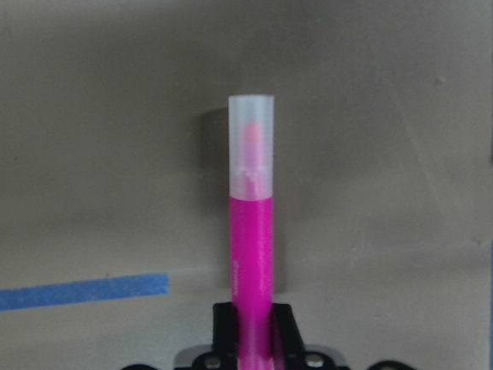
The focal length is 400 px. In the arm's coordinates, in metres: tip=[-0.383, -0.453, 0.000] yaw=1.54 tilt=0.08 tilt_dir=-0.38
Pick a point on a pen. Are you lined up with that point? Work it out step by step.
Pen: pixel (249, 111)
Spot straight below the gripper: (251, 328)
Error right in the picture: about -0.001 m
Error up in the picture: about 0.086 m
Picture right, in the arm's axes = (cos(yaw), sin(yaw)) = (cos(1.54), sin(1.54)) = (0.031, 1.000)
Picture up, in the arm's axes = (-sin(yaw), cos(yaw)) = (-1.000, 0.031)
Move = error right * picture right + error up * picture up = -0.001 * (0.031, 1.000) + 0.086 * (-1.000, 0.031) = (-0.086, 0.002) m
Goal = tip + move = (-0.383, -0.453) + (-0.086, 0.002) = (-0.469, -0.451) m
Distance to move = sqrt((-0.086)^2 + 0.002^2) = 0.086 m
Lined up (within 0.02 m)? 0.086 >= 0.02, so no
